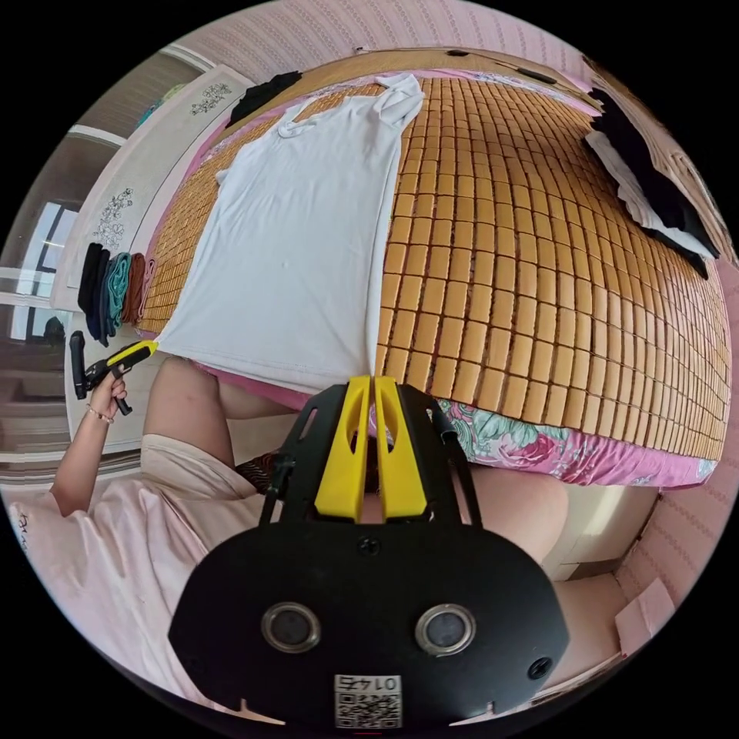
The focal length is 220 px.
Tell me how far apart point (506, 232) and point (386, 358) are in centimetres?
16.9

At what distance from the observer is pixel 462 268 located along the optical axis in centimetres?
16.7

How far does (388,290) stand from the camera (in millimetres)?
189

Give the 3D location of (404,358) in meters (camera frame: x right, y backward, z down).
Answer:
(0.030, -0.184, -0.016)

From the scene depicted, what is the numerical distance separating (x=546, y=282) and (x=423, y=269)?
0.377 feet

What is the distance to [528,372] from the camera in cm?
15.1

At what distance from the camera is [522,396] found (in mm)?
151

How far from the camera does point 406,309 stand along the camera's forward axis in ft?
0.603

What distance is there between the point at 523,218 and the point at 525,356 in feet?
0.459

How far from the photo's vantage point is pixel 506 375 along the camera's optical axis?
0.518 feet

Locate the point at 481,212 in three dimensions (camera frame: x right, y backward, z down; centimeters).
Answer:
(10.9, -15.8, -16.0)

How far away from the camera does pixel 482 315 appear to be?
16.2 centimetres

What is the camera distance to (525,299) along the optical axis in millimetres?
149

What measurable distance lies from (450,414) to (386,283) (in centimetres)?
13.1

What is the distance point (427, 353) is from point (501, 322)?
69mm

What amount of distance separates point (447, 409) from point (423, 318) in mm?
81

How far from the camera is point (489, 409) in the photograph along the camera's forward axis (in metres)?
0.160

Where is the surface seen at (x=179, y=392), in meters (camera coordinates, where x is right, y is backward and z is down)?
(-0.356, -0.308, 0.031)
